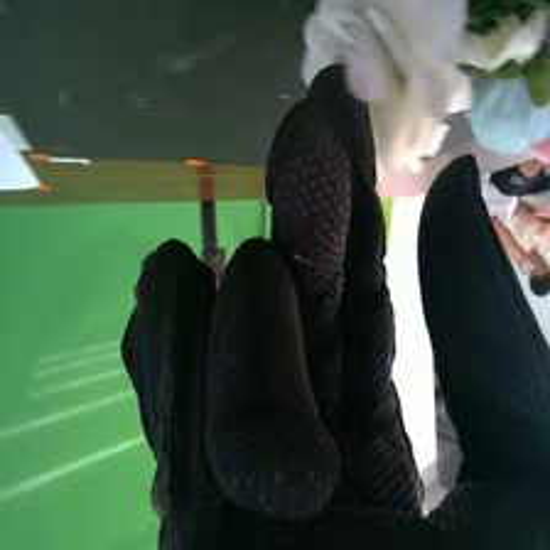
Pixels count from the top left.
Prompt: distance camera the spot at pixel (x=394, y=268)
Measure in cm.
Response: About 273.9 centimeters.

Prompt: Find the depth of the spot at pixel (x=99, y=472). Measure in cm.
Response: About 103.2 centimeters.

Prompt: From where this photo was taken, how far away is the spot at pixel (x=148, y=239), in cm?
Response: About 111.0 centimeters.

Prompt: Where along the depth axis is the spot at pixel (x=84, y=465), counting from the camera, in cm?
Response: About 101.0 centimeters.

Prompt: Give the depth of the spot at pixel (x=67, y=349) relative to the camera. Measure in cm.
Response: About 98.5 centimeters.

Prompt: i need the depth for the spot at pixel (x=45, y=30)
Measure in cm.
Response: About 10.5 centimeters.

Prompt: Guess how far the spot at pixel (x=11, y=151) is from the lens. Measure in cm.
Response: About 18.1 centimeters.

